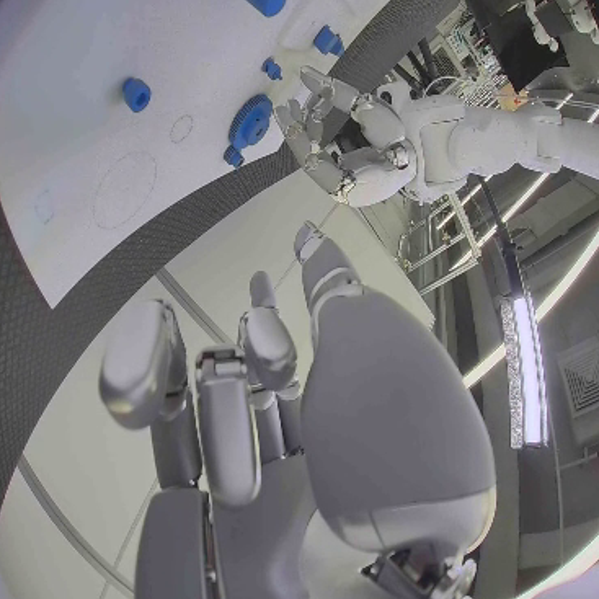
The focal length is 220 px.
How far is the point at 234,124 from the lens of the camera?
0.732 ft

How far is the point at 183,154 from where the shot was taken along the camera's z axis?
0.20 metres

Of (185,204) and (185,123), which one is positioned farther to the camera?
(185,204)

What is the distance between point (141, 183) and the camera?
6.62 inches

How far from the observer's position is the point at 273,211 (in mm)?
1239

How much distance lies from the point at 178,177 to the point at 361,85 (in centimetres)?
49.9

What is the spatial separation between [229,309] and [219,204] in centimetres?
72.7

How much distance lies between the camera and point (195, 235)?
0.39m

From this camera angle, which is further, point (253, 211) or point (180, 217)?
point (253, 211)

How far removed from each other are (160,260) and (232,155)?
0.599 ft

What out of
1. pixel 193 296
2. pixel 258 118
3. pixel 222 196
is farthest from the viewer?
pixel 193 296

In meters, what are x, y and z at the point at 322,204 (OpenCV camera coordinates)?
(0.146, -0.513, 1.442)

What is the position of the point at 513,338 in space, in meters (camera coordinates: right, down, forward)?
(0.636, 0.080, 0.458)

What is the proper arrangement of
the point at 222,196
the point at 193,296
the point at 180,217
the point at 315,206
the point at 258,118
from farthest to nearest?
the point at 315,206 > the point at 193,296 > the point at 222,196 > the point at 180,217 > the point at 258,118

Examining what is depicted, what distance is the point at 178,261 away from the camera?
93.0 centimetres

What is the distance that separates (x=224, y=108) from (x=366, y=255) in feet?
4.49

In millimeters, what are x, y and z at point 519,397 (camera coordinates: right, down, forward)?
(613, 209, 393)

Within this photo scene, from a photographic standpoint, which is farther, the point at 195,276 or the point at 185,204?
the point at 195,276

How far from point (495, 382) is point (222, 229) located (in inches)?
108.49

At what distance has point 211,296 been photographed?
102.4 cm

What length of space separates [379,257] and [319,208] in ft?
1.60

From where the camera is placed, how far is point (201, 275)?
1.00 m

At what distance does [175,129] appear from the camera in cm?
16.0
